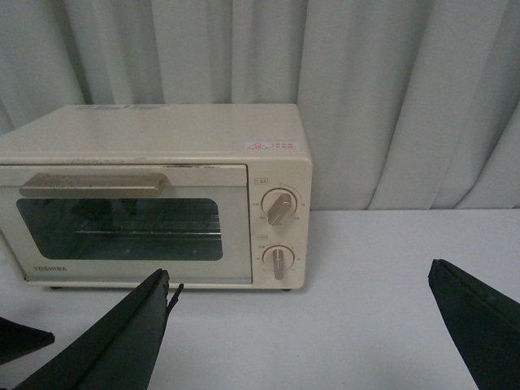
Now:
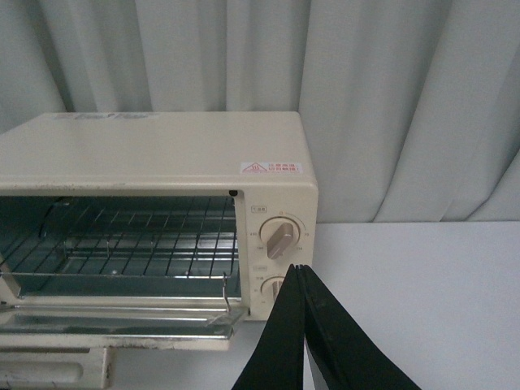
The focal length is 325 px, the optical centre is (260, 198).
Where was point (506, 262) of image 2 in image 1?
[490, 244]
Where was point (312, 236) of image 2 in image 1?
[307, 206]
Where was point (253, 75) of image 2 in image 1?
[256, 70]
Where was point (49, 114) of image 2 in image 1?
[71, 105]
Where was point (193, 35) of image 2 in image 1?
[203, 34]
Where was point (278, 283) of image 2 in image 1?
[278, 251]
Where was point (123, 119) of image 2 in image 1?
[138, 109]
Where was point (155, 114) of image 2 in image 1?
[167, 105]
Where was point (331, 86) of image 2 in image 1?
[326, 80]
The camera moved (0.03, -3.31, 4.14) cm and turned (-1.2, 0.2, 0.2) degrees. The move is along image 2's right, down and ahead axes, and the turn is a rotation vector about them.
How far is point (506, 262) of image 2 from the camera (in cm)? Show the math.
In image 1: (490, 244)
Lens distortion: small
Corrected for the turn = (490, 244) rotated by (1.2, -0.2, -0.2) degrees = (488, 236)
Shift in y = 236 − 262 = -26 px
Pixels from centre = 236 − 198 = 38 px
Depth = (focal length × move down − pixels from centre × move ahead) ÷ shift = (325 × (-3.31) − 38 × 4.14) ÷ (-26) = (-1075.75 − 157.32) ÷ (-26) = -1233.07 ÷ (-26) = 47.4 cm
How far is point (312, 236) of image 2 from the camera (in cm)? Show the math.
In image 1: (307, 206)
Lens distortion: small
Corrected for the turn = (307, 206) rotated by (1.2, -0.2, -0.2) degrees = (306, 199)
Shift in y = 199 − 236 = -37 px
Pixels from centre = 199 − 198 = 1 px
Depth = (focal length × move down − pixels from centre × move ahead) ÷ shift = (325 × (-3.31) − 1 × 4.14) ÷ (-37) = (-1075.75 − 4.14) ÷ (-37) = -1079.89 ÷ (-37) = 29.2 cm
